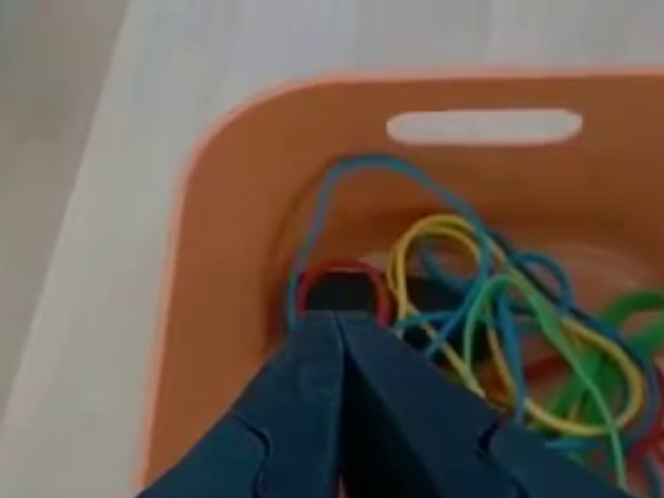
**Question:** How far away from the viewer does the orange bin at (x=526, y=105) sit? (in cm) Return JSON.
**Answer:** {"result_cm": 19.7}

**Question:** What's the distance to the spot at pixel (x=239, y=372) from the camera position? (in cm) Return JSON.
**Answer:** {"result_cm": 22.0}

**Question:** please estimate depth for the spot at pixel (x=179, y=83)
(in cm) Return JSON.
**Answer:** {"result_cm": 29.5}

**Question:** How far is the spot at pixel (x=410, y=149) from me, looking through this camera? (in cm) Return JSON.
**Answer:** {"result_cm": 21.7}

**Question:** How far into the scene is the spot at pixel (x=251, y=139), counting from the camera? (in cm) Return JSON.
**Answer:** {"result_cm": 19.9}

**Question:** Along the viewing direction, how far away is the spot at pixel (x=509, y=367)? (in cm) Return JSON.
**Answer:** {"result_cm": 22.3}

**Question:** camera to the spot at pixel (x=211, y=26) distance pls
(in cm) Return JSON.
**Answer:** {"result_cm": 30.4}

